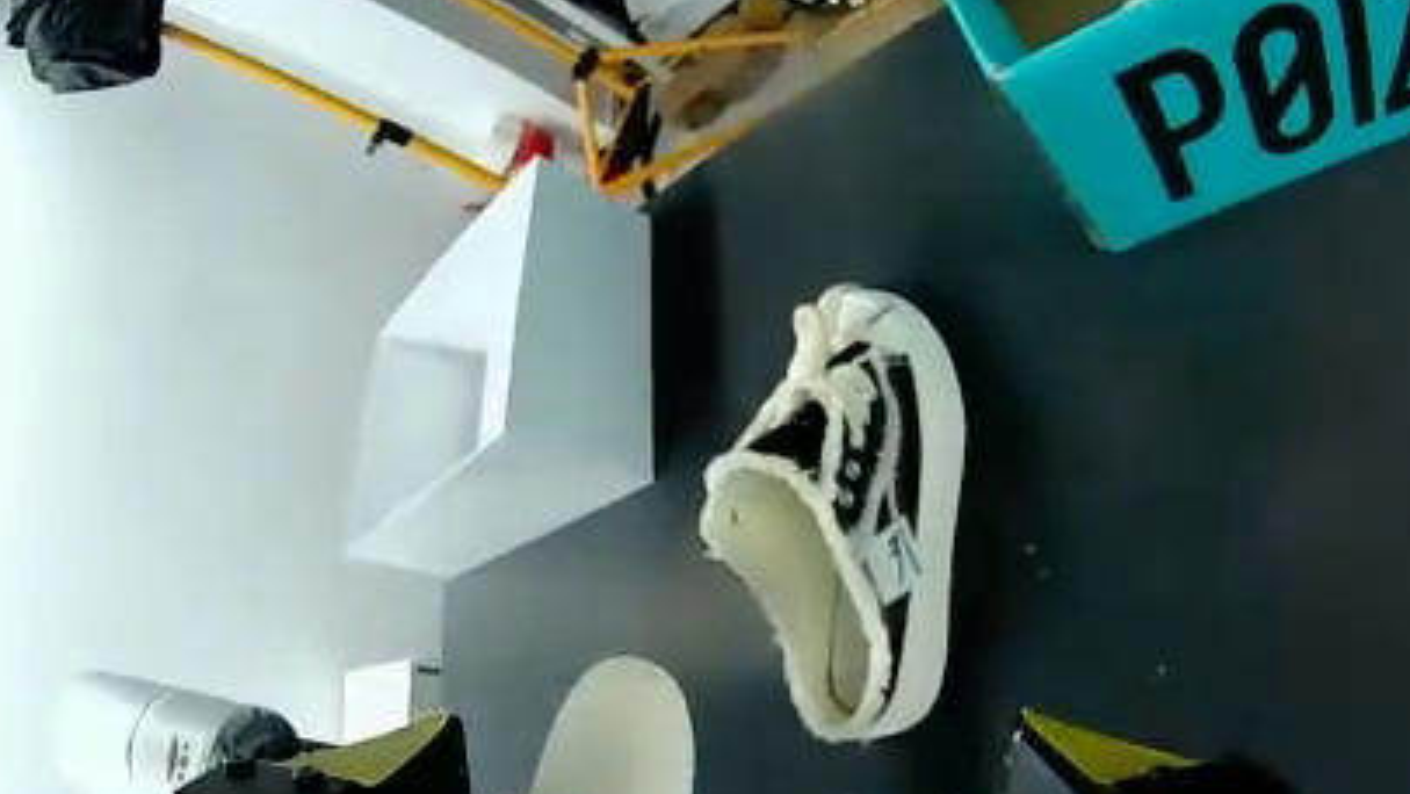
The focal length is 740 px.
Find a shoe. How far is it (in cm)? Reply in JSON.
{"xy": [844, 534], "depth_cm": 33.6}
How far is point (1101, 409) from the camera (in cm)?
35.2
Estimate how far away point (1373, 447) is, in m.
0.24
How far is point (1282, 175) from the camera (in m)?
0.28
